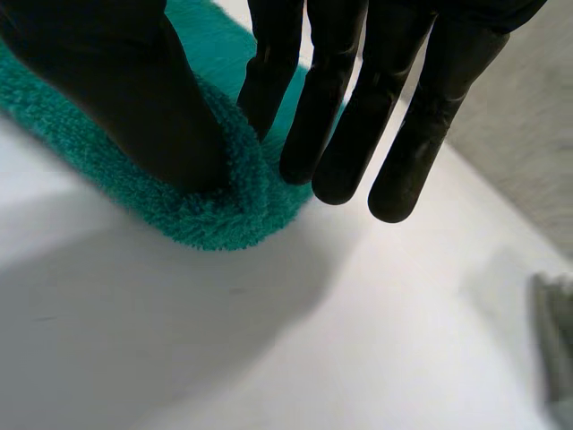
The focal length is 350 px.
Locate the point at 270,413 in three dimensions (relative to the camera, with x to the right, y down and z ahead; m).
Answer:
(-0.004, 0.065, 0.114)

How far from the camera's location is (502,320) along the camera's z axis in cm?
25.1

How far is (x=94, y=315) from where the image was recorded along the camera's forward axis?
10.2cm

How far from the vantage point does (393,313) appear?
0.185 m

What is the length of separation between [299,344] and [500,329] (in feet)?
0.584

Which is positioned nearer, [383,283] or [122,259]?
[122,259]

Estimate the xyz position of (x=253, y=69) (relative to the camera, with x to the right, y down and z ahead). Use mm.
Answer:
(-12, -56, 139)

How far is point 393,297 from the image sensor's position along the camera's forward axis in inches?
7.62

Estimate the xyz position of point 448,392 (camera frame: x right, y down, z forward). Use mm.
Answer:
(79, 87, 168)

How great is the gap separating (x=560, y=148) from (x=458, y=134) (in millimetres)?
137

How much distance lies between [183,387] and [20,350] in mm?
44

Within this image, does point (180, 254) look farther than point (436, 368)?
No

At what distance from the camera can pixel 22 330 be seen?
0.296 ft

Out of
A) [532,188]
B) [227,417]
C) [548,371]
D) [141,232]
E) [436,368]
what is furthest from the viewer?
[532,188]

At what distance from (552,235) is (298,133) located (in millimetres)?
583

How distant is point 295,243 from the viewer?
6.95 inches

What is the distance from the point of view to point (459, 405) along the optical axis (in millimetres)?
167

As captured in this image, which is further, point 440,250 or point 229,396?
point 440,250

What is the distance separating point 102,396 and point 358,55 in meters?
0.645

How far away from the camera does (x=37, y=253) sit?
0.341 ft

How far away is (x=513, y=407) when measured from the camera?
19.0 centimetres

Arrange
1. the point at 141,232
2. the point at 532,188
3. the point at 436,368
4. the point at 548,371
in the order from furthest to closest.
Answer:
1. the point at 532,188
2. the point at 548,371
3. the point at 436,368
4. the point at 141,232

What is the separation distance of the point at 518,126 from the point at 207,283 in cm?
57.2
